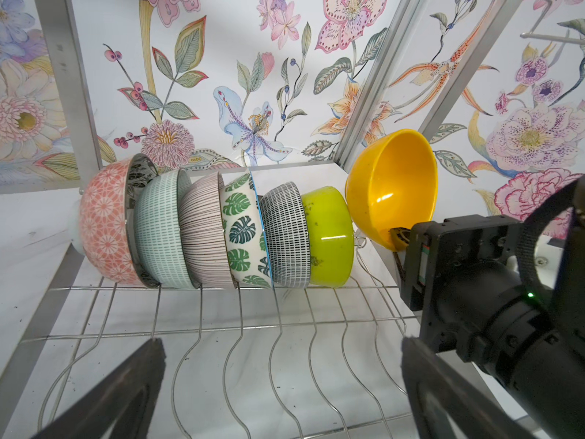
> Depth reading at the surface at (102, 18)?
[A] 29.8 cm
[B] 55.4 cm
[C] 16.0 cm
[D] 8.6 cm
A
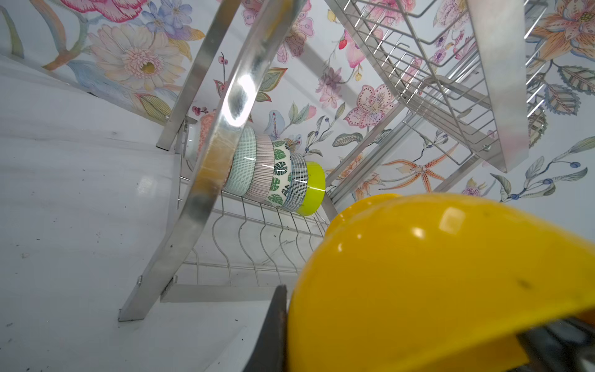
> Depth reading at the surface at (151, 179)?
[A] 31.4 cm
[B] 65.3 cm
A
